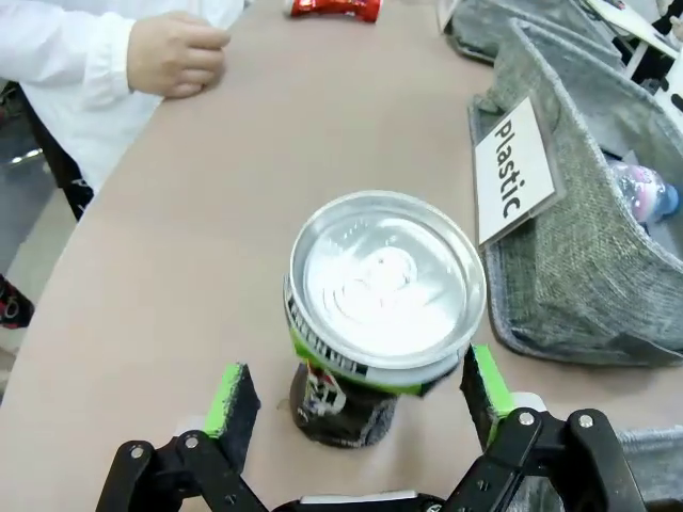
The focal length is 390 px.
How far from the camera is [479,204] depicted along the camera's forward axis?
0.284m

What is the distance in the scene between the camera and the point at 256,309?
0.229 metres

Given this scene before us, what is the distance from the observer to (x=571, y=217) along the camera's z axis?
189 mm

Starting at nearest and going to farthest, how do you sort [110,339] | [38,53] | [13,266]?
[110,339] < [38,53] < [13,266]

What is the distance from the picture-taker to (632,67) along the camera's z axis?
1274 mm

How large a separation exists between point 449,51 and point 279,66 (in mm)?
225

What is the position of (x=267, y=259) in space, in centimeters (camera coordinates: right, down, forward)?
(-4.8, -0.1, 24.8)

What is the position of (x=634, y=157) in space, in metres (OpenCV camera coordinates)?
(0.341, -0.122, 0.347)

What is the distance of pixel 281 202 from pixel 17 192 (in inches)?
68.13

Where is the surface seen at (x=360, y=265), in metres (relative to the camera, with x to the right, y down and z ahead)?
(0.005, 0.001, 0.102)

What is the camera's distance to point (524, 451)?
0.078m

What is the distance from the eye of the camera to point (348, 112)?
1.112 ft

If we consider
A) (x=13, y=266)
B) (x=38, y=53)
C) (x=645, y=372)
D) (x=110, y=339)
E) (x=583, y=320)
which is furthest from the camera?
(x=13, y=266)

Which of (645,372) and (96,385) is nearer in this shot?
(96,385)

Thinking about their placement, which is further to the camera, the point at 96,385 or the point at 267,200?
the point at 267,200

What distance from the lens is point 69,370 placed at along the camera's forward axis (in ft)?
0.629

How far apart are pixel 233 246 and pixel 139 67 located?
220 millimetres

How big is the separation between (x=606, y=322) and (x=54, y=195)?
1767 millimetres

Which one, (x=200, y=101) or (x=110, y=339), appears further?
(x=200, y=101)

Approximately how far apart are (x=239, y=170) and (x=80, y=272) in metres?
0.143

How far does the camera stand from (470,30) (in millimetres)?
405

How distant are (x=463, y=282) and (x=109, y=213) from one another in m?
0.262

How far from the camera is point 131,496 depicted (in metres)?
0.072
